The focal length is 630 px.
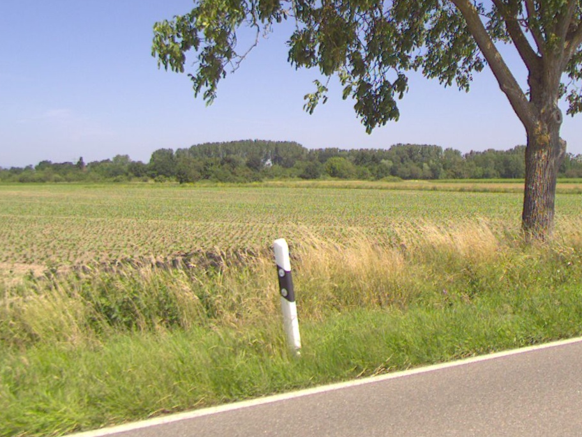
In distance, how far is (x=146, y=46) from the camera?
8579 mm

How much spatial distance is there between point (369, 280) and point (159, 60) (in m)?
4.14

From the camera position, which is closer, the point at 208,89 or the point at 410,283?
the point at 410,283

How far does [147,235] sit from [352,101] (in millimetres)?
15242

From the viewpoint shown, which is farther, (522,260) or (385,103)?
(385,103)

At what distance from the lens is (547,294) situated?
24.9ft

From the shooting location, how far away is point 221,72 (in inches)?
353

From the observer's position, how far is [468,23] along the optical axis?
10.5 meters

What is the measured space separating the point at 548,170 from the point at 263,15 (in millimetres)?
6208

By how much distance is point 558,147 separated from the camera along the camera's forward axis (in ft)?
37.4

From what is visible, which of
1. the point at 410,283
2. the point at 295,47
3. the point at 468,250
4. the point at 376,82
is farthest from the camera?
the point at 295,47

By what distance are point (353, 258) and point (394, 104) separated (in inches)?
188

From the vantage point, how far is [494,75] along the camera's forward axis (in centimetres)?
1097

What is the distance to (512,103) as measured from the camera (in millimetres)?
11226

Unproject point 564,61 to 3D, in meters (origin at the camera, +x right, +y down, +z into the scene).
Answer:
(5.81, -3.18, 12.88)

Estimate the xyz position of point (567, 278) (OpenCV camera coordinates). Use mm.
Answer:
(3875, 808, 8739)

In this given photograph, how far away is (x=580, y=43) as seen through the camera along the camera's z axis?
13.1 metres

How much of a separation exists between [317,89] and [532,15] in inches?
161

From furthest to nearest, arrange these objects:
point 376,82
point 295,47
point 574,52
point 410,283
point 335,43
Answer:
point 574,52 → point 295,47 → point 376,82 → point 335,43 → point 410,283

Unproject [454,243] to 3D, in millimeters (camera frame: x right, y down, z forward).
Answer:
(2578, 366, 9890)

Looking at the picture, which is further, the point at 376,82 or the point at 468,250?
the point at 376,82

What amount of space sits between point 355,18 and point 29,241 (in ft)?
51.5

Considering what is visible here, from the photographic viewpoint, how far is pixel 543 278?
8.85m
